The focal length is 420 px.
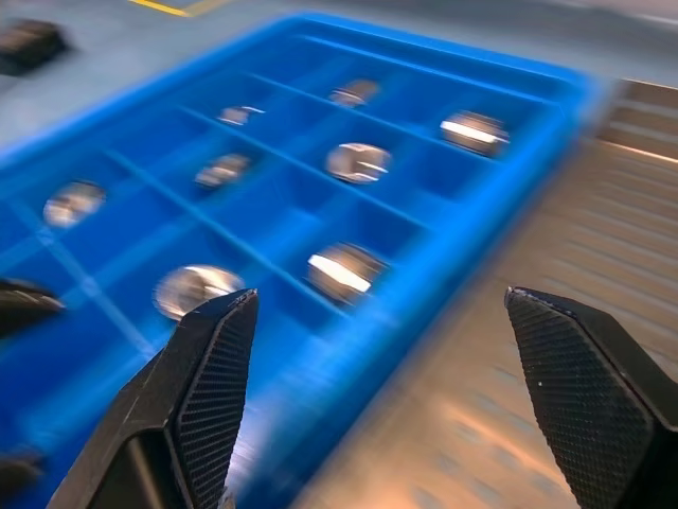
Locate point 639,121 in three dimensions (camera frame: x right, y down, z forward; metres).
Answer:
(0.192, -0.085, 0.261)

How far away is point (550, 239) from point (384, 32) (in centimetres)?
18.2

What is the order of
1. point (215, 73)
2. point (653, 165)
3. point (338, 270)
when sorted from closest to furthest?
point (338, 270) → point (653, 165) → point (215, 73)

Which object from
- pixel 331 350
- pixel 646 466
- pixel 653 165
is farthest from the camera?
pixel 653 165

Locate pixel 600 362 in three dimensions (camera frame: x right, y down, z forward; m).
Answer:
(0.043, 0.017, 0.067)

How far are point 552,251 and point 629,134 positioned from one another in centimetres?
11.1

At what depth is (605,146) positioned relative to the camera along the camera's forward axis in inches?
9.91

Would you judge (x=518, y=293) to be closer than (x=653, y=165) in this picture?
Yes

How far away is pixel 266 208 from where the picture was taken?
0.24m

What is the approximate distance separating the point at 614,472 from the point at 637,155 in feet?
0.82

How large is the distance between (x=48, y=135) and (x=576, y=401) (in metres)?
0.28

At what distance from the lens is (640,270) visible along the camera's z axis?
0.20 meters

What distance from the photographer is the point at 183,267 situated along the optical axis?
0.710 ft

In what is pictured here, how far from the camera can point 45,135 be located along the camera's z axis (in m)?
0.24

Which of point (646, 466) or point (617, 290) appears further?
point (617, 290)

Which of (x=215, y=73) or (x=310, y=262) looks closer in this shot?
(x=310, y=262)

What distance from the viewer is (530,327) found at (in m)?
0.09

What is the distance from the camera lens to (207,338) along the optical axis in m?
0.07

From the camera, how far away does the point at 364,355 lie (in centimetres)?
14.0

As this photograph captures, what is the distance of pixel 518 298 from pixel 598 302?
129 millimetres

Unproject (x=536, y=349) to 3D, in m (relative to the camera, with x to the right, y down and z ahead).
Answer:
(0.043, 0.020, 0.089)

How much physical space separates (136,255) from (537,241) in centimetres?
20.2

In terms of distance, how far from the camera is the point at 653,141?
250 millimetres
